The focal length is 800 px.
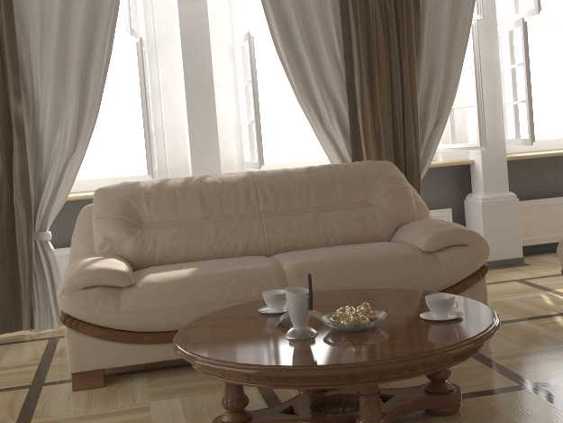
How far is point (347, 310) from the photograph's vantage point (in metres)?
2.74

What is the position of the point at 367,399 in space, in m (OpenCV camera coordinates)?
(0.27, 0.59, 2.54)

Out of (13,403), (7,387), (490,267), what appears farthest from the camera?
(490,267)

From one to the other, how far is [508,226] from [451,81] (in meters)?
1.22

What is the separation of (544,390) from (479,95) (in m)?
2.90

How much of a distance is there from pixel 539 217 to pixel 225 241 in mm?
3035

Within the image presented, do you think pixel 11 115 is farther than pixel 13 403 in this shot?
Yes

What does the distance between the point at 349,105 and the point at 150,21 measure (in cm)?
167

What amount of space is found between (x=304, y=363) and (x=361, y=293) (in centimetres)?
101

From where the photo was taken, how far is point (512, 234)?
5867mm

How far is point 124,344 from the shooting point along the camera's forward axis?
12.2ft

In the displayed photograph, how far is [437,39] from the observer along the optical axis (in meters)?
5.33

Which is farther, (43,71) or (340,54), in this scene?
(340,54)

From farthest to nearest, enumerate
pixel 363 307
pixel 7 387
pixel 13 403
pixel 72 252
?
1. pixel 72 252
2. pixel 7 387
3. pixel 13 403
4. pixel 363 307

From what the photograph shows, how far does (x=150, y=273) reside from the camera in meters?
3.84

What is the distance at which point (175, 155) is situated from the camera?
18.9 feet

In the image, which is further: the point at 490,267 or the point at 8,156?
the point at 490,267

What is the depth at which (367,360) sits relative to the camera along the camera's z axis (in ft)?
7.80

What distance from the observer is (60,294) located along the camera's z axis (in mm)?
3622

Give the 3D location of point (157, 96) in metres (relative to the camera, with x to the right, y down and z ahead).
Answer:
(-0.91, -0.84, 5.81)

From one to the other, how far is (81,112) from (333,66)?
1638 mm

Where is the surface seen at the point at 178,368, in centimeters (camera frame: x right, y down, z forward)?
(-50, 76, 392)

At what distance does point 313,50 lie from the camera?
5.21 m
